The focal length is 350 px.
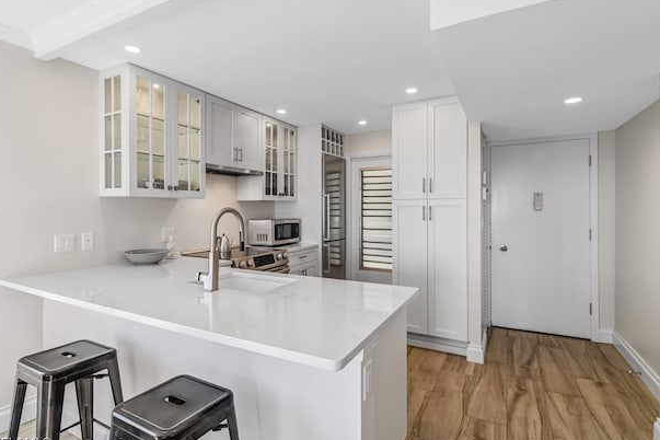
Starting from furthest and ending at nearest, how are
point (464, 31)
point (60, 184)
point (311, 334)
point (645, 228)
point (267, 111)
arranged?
1. point (267, 111)
2. point (645, 228)
3. point (60, 184)
4. point (464, 31)
5. point (311, 334)

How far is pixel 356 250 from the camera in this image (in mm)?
4493

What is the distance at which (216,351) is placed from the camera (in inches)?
60.1

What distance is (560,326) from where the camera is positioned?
3.72 meters

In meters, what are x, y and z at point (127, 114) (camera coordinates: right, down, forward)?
(-1.41, -0.73, 2.42)

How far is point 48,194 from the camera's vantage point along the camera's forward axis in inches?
89.6

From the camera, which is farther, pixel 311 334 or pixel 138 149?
pixel 138 149

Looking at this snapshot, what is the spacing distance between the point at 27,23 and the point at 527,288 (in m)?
4.74

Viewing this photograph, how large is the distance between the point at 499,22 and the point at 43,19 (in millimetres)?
2434

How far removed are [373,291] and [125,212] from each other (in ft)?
6.94

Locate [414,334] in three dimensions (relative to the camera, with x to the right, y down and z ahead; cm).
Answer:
(83, 113, 346)

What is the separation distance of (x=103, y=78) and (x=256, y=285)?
1925 millimetres

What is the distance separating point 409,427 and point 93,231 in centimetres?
254

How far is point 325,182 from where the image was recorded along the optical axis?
4183 mm

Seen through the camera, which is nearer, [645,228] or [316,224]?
[645,228]

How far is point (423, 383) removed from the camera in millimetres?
2695

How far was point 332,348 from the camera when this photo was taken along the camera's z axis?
3.43 ft

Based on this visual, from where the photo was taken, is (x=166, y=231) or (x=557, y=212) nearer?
(x=166, y=231)

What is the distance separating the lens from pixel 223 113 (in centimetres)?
322

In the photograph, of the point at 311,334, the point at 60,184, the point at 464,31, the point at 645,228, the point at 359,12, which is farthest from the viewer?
the point at 645,228

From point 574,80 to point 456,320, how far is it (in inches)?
82.5

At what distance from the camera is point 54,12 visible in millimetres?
1946

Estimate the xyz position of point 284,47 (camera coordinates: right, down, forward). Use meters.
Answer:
(-0.29, -1.07, 2.18)
